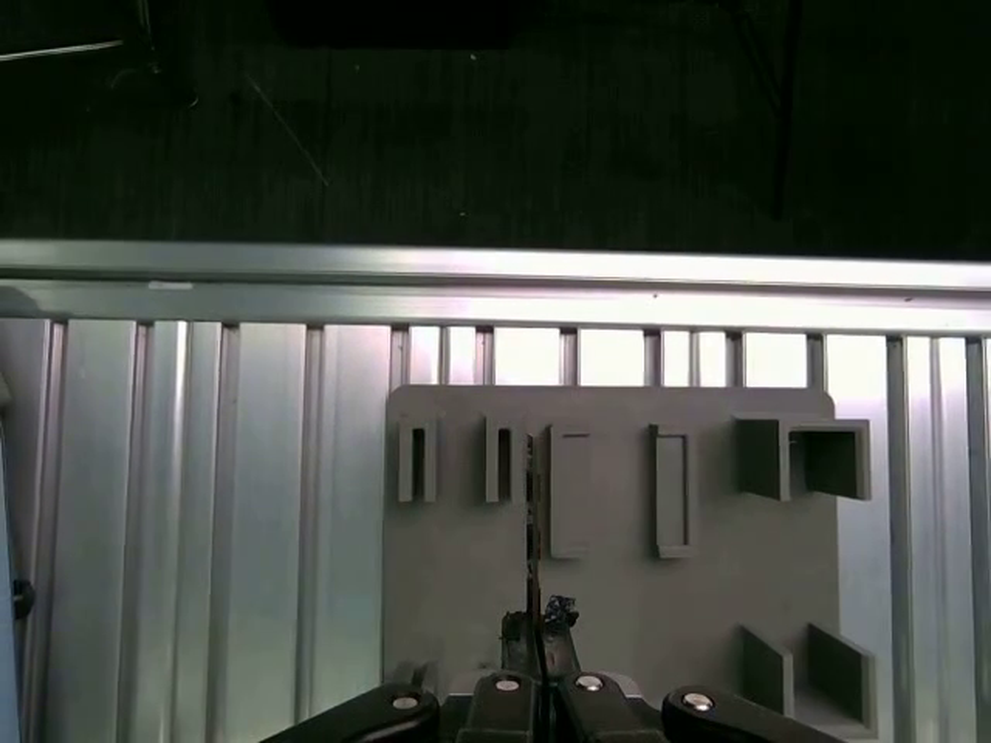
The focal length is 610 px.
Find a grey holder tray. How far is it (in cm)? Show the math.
Position in the image: (689, 514)
Endpoints: (384, 559), (836, 562)
Size in the image = sqrt((836 - 384)^2 + (562 - 559)^2) = 452 px
True size: about 20.7 cm
Distance from the camera = focal length * true size / size in the image = 610 * 20.7 / 452 = 27.9 cm
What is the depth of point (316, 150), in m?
1.11
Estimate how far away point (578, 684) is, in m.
0.11
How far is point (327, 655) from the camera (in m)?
0.28
